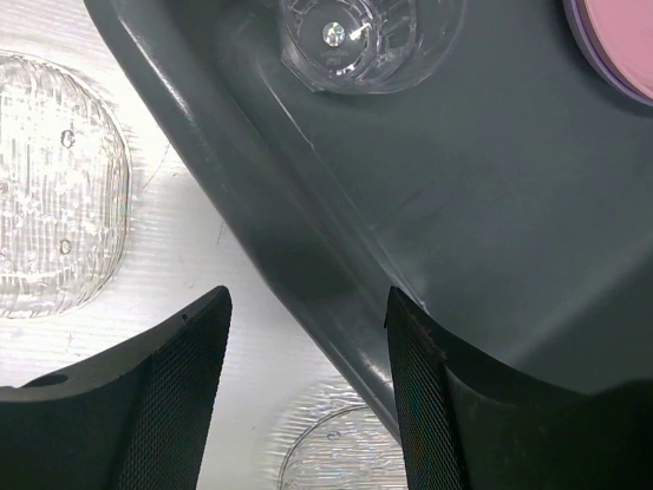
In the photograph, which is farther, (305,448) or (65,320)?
(305,448)

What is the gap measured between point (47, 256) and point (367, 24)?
234 millimetres

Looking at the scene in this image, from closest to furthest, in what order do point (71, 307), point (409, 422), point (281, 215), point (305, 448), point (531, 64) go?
point (409, 422) < point (281, 215) < point (71, 307) < point (531, 64) < point (305, 448)

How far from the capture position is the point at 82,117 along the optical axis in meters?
0.257

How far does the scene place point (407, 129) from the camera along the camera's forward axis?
0.980 ft

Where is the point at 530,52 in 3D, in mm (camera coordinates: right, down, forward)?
(136, -128, 306)

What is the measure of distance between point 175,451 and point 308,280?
0.072 meters

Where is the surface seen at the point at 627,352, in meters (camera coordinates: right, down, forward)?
(0.206, 0.073, 0.315)

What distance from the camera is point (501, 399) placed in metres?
0.063

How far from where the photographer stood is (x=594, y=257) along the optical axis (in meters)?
0.351

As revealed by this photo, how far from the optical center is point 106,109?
246 millimetres

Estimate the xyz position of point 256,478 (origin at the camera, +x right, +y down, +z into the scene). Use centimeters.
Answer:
(-5.0, 16.9, 33.4)

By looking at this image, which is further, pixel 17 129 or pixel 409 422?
pixel 17 129

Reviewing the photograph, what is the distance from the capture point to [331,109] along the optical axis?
0.285 m

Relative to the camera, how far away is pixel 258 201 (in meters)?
0.147

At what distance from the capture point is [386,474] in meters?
0.359

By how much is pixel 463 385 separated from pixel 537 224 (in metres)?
0.295

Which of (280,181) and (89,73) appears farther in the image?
(89,73)

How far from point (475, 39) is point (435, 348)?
263mm

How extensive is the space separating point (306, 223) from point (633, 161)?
0.305 m

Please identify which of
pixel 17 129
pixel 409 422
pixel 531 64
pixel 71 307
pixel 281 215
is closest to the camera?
pixel 409 422

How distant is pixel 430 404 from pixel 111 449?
0.180 feet

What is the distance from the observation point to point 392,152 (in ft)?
0.984
